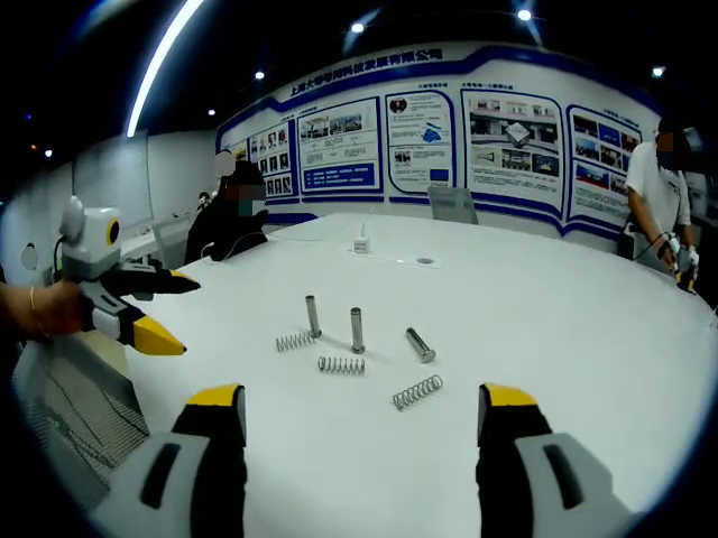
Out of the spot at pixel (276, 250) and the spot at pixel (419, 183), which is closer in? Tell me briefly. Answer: The spot at pixel (276, 250) is closer.
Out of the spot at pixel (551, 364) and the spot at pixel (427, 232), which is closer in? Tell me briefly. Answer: The spot at pixel (551, 364) is closer.
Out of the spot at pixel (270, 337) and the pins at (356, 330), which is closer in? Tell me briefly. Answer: The pins at (356, 330) is closer.
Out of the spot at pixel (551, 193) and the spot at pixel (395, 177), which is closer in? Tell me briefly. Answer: The spot at pixel (551, 193) is closer.
